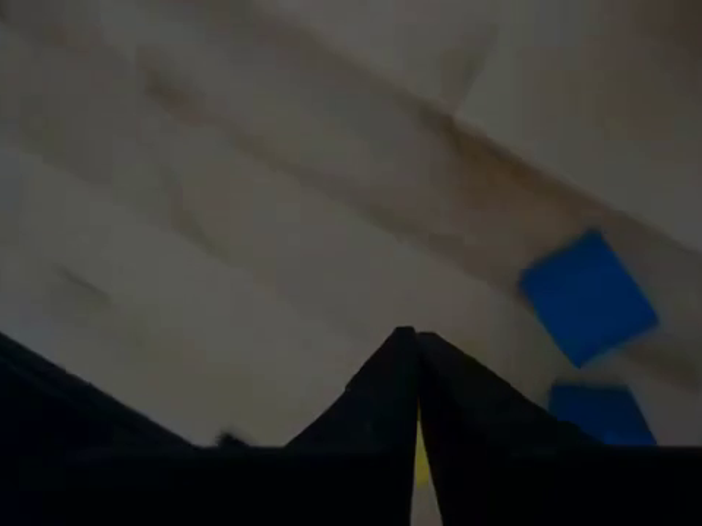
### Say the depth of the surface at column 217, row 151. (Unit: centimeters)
Roughly 19.2 cm from the viewpoint.

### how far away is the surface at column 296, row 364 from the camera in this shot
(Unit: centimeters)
Maybe 21.7 cm.

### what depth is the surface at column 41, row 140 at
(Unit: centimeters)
Around 21.3 cm.

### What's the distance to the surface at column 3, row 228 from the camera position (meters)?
It's 0.236 m away.

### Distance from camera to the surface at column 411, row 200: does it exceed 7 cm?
yes

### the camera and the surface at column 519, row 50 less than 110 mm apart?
no

